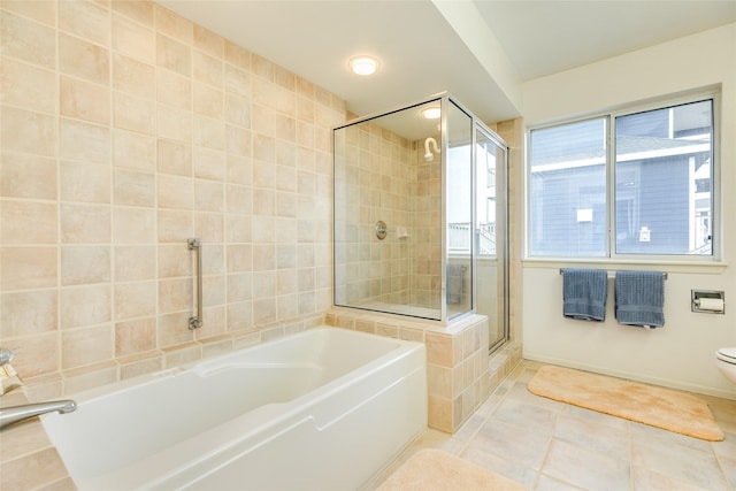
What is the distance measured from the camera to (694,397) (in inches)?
87.8

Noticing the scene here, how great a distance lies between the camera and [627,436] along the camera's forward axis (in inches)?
71.4

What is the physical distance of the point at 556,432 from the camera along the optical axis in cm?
185

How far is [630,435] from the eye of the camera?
182cm

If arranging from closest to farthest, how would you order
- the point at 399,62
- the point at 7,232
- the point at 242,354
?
the point at 7,232
the point at 242,354
the point at 399,62

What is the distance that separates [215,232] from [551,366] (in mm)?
2765

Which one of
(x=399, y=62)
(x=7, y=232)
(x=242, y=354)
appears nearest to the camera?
(x=7, y=232)

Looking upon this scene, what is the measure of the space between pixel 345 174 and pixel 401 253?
2.63ft

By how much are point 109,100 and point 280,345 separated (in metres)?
1.46

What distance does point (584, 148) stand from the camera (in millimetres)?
2834

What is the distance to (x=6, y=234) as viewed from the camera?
3.97 feet

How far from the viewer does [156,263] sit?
1.60 meters

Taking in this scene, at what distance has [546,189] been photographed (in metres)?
2.98

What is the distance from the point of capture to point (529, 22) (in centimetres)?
219

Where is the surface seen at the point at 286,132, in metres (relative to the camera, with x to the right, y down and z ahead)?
(-0.53, -0.74, 2.19)

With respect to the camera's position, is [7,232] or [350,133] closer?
[7,232]

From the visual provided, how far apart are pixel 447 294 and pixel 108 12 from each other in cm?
218

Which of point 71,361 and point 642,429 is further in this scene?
point 642,429

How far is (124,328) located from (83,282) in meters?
0.26

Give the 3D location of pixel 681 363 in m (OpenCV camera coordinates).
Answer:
(2.21, 0.84, 2.37)

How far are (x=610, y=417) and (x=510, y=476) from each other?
3.09 ft

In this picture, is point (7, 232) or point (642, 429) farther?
point (642, 429)

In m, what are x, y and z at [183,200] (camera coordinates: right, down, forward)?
(-0.93, -0.23, 1.69)
